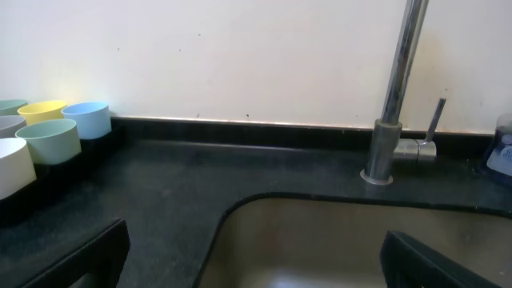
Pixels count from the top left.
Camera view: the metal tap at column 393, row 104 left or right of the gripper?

The side of the gripper that the metal tap at column 393, row 104 is on is the right.

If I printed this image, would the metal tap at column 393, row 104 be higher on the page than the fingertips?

Yes.

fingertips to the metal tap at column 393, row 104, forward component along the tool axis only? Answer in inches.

Measured along the approach axis, the fingertips are short of the metal tap at column 393, row 104 by 11 inches.

